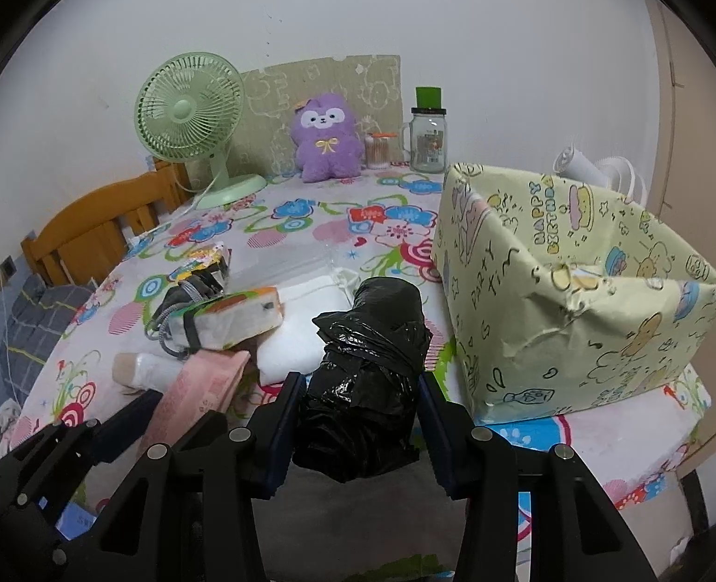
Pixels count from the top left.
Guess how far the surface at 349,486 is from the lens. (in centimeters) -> 11.8
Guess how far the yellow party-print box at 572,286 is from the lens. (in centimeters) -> 7.1
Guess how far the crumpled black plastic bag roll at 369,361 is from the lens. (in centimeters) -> 10.5
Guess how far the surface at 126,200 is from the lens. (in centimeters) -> 59.5
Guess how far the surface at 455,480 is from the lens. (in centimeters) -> 6.0
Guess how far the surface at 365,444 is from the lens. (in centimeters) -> 8.5
